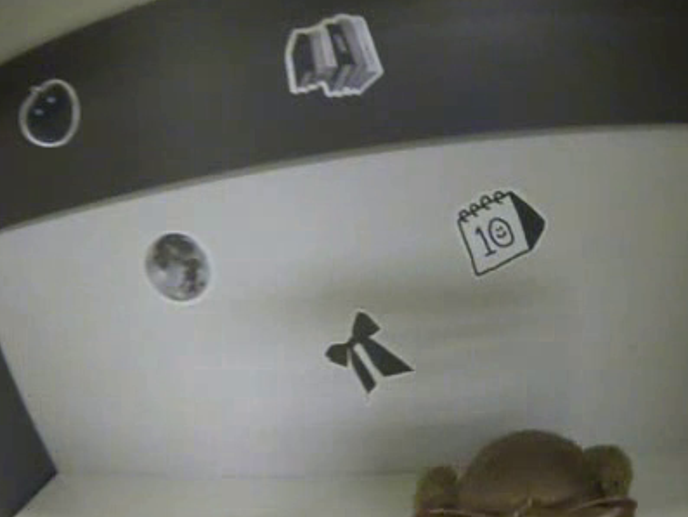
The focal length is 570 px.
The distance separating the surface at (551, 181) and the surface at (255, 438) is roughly 9 inches.
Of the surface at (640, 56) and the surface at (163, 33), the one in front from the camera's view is the surface at (640, 56).
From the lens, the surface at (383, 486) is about 11 inches away.
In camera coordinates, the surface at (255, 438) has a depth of 12 inches.
